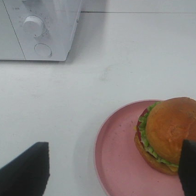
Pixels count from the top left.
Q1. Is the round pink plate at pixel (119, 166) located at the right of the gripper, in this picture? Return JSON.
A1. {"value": true}

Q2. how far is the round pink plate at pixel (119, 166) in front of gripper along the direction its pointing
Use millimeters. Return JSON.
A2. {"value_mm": 204}

